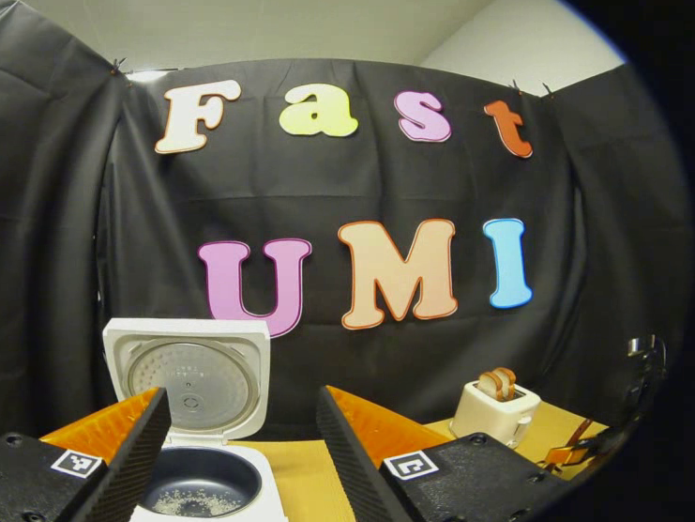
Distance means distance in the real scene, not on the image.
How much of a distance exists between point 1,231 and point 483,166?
1376 mm

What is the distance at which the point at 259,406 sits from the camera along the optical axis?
0.412 meters

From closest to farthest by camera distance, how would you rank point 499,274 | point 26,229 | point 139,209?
point 26,229, point 139,209, point 499,274

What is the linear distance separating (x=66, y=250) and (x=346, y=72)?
115.2 cm

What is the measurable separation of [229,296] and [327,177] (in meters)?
0.471

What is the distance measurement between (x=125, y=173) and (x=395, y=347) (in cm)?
103.0

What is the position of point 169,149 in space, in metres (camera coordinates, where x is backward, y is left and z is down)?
(-0.803, 0.564, -0.434)

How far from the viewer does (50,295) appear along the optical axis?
1.492 ft

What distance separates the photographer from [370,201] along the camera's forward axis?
2.761ft

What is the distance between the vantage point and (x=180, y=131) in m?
0.820

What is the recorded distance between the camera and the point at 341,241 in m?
0.811

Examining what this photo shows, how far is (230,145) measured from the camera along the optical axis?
0.825 m

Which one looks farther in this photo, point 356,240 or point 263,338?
point 356,240

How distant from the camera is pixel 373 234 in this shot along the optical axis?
0.822m

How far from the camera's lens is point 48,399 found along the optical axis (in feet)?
1.228

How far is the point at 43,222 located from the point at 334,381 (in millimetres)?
913

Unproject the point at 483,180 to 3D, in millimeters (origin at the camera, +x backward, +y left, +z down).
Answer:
(-925, -488, -293)

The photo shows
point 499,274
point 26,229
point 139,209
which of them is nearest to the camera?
point 26,229

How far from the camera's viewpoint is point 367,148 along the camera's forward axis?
2.847 feet

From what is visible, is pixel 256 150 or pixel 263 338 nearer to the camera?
pixel 263 338

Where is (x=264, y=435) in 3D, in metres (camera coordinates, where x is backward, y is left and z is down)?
(-0.719, 0.193, 0.580)

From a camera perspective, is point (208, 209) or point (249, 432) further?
point (208, 209)

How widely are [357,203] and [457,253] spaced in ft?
1.131
